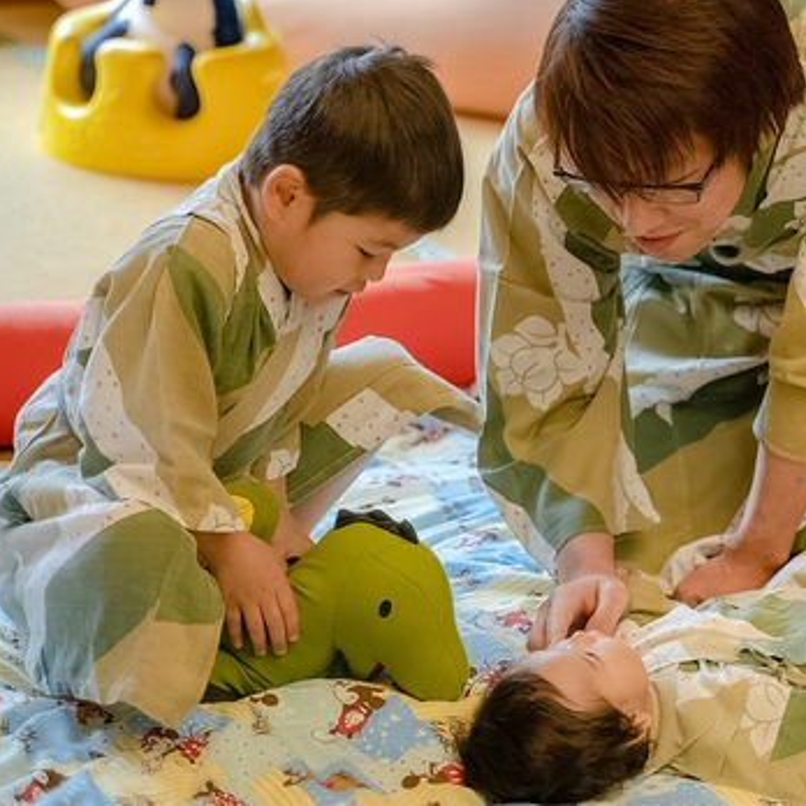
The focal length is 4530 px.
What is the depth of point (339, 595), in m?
3.485
